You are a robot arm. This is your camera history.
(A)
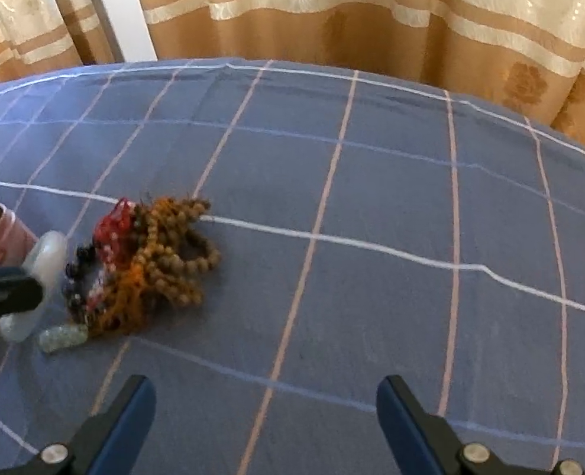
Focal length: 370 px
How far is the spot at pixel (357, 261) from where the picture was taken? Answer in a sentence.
That's 21.1 centimeters.

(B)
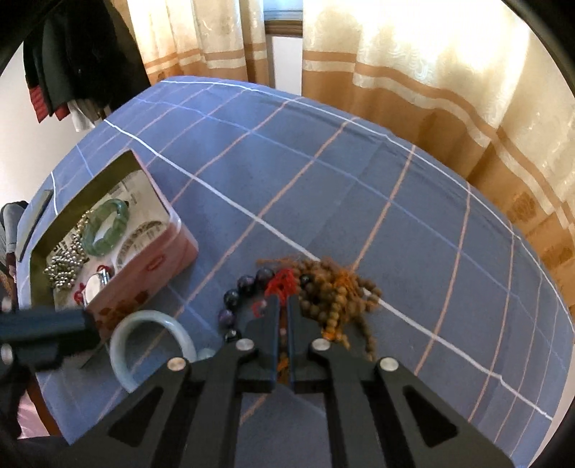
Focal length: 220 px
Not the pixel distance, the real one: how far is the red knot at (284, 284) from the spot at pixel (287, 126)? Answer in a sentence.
My estimate is 19.6 centimeters.

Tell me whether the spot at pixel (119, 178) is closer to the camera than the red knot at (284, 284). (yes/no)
no

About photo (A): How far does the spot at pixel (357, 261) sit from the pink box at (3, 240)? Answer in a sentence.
They're about 23.9 centimeters apart.

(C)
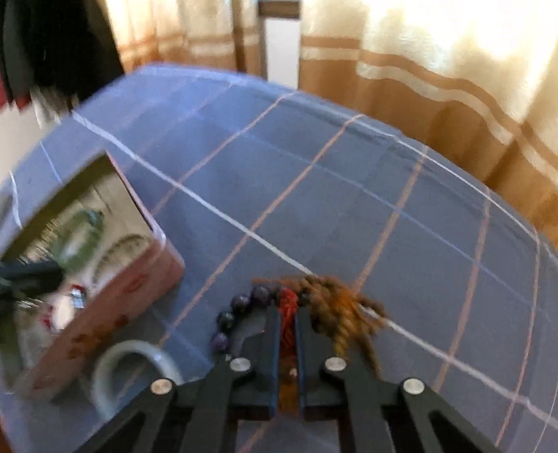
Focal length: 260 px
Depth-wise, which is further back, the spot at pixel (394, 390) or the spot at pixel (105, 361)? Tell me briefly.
The spot at pixel (105, 361), by depth.

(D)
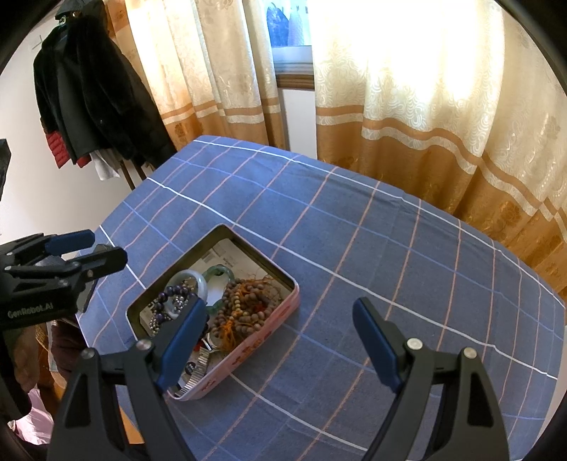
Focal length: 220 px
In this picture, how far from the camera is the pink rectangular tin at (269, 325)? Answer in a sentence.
The depth is 22.5 centimeters.

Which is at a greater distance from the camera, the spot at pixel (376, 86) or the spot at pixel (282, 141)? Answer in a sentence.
It would be the spot at pixel (282, 141).

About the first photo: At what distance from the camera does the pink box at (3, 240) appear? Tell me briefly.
Roughly 19.4 centimeters.

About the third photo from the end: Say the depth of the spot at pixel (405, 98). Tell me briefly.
38.3 centimeters from the camera.

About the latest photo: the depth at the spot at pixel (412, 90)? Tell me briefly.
Approximately 38.2 centimeters.

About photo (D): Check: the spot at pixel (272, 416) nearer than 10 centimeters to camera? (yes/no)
no

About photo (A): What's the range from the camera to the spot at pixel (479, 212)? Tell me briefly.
22.9 centimeters or so.

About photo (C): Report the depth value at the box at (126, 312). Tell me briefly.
Maybe 14.6 centimeters.

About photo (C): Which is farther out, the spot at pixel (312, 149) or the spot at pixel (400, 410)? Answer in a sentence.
That's the spot at pixel (312, 149).

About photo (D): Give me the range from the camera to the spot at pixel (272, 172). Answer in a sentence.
It's 41.4 centimeters away.

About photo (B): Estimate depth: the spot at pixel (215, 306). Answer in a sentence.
That's 15.5 centimeters.

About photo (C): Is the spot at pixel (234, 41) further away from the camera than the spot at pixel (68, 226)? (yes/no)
yes

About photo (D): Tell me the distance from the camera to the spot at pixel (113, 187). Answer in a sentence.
I'd say 112.8 centimeters.

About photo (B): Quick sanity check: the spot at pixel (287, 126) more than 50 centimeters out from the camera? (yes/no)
no

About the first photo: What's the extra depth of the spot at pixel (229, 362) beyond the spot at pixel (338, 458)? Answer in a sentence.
That's about 3.0 centimeters.

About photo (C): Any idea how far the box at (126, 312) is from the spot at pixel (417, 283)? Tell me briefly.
Around 21.3 centimeters, point to point.

